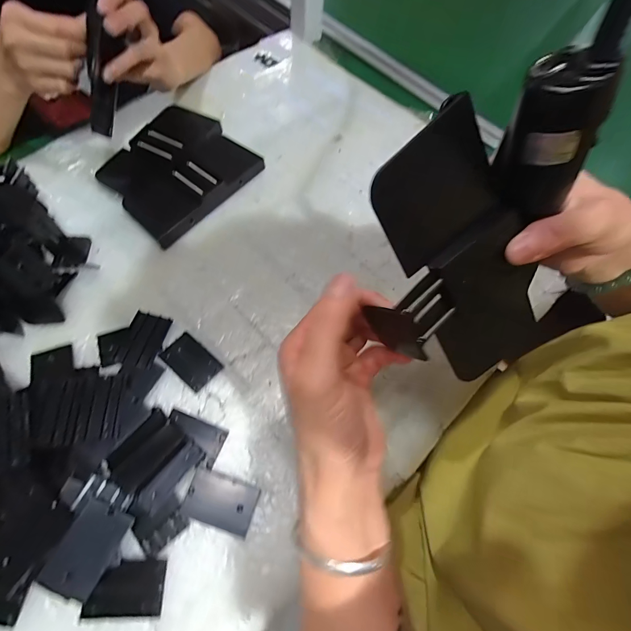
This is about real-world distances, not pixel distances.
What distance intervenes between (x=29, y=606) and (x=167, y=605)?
9.4cm

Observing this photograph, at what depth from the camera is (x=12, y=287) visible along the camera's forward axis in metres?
0.32

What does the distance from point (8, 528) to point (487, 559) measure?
32.6 cm

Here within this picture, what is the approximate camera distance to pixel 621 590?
13.8cm

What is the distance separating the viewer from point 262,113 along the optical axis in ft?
1.59

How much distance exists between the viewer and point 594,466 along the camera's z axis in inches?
6.98

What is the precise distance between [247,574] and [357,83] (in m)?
0.63

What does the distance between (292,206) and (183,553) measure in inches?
14.09

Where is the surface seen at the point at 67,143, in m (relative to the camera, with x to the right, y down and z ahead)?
(-0.321, -0.223, 0.447)

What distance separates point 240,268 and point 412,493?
30.3 centimetres

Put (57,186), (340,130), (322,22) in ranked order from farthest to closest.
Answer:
(322,22) > (340,130) > (57,186)

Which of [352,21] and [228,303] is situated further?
[352,21]

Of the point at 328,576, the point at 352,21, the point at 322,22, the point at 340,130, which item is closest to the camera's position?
the point at 328,576

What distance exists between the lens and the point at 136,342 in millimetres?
326

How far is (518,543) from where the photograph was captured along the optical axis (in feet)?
0.60

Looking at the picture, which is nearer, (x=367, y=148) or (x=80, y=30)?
(x=80, y=30)

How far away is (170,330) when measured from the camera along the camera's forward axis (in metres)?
0.34

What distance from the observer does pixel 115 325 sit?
0.34m

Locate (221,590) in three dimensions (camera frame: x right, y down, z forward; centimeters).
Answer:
(-6.9, 20.3, 25.4)

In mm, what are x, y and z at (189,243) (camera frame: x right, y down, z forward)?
(-139, -80, 382)

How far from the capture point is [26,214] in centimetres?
33.7

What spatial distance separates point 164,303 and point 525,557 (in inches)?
13.54

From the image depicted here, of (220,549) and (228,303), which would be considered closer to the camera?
(220,549)
